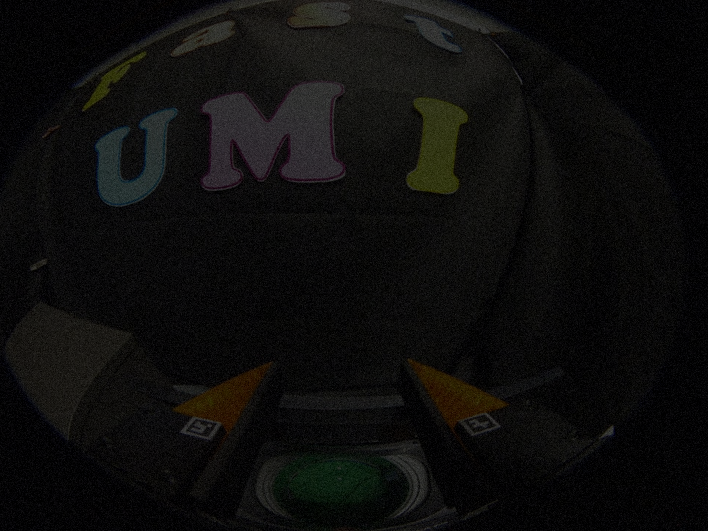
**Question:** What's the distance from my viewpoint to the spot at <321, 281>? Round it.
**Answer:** approx. 61cm

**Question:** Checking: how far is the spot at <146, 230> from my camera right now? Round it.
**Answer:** approx. 48cm

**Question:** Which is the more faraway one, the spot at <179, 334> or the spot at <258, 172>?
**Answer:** the spot at <179, 334>

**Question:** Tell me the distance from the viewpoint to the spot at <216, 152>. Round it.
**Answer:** approx. 44cm

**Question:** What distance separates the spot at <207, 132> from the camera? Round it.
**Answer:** approx. 41cm

